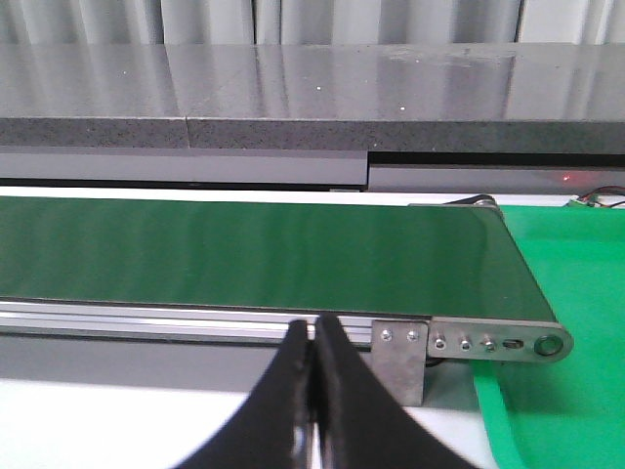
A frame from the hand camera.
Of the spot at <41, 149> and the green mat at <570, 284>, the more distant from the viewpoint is the spot at <41, 149>.
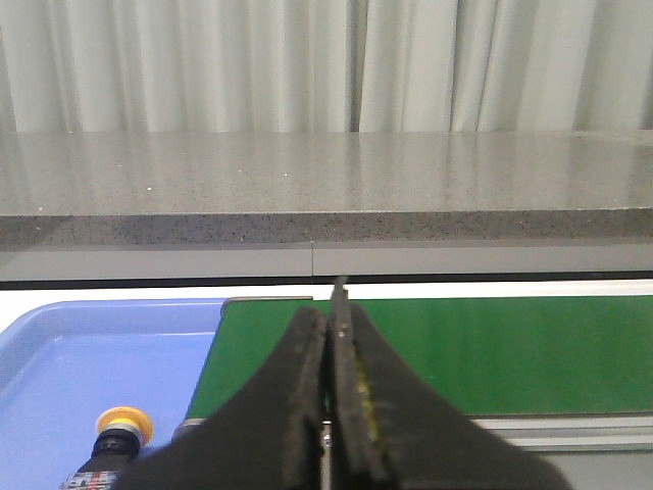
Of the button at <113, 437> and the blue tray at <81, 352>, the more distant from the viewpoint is the blue tray.
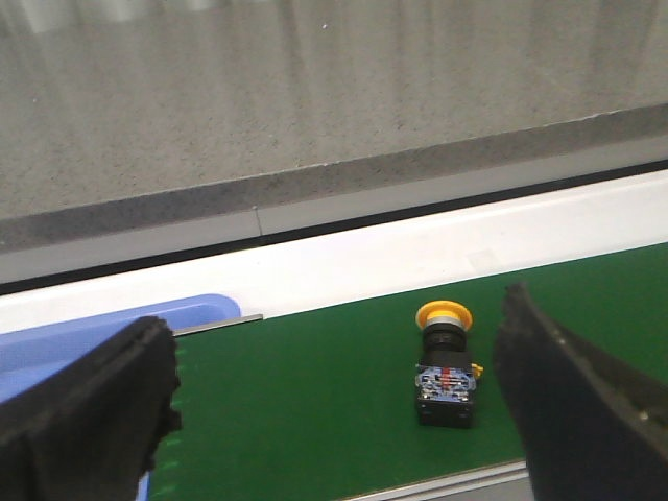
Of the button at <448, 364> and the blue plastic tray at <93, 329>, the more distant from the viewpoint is the blue plastic tray.
